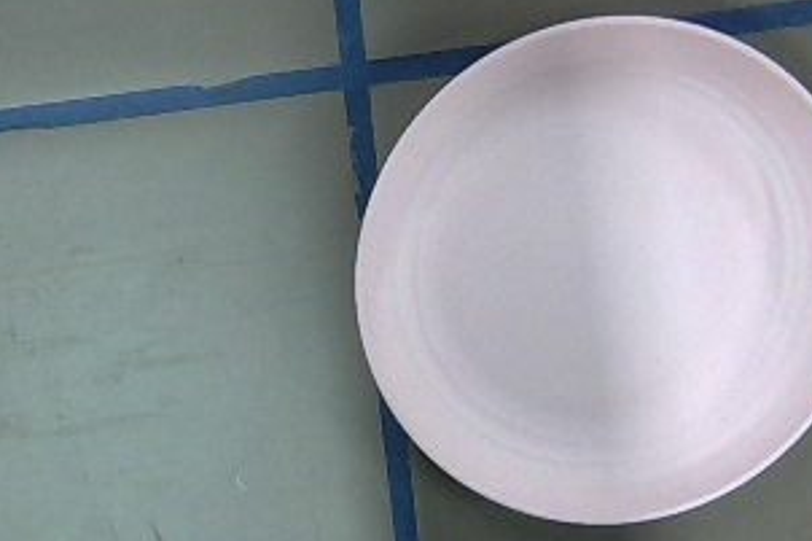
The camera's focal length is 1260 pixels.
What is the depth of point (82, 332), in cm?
51.7
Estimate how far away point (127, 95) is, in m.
0.497
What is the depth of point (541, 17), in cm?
48.9
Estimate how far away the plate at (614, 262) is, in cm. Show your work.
Real span ~ 19.8 cm
Edges: (503, 47), (724, 490)
Apparent span = sqrt((724 - 503)**2 + (490 - 47)**2) = 495 px
Distance = focal length * real span / apparent span = 1260 * 19.8 / 495 = 50.4 cm
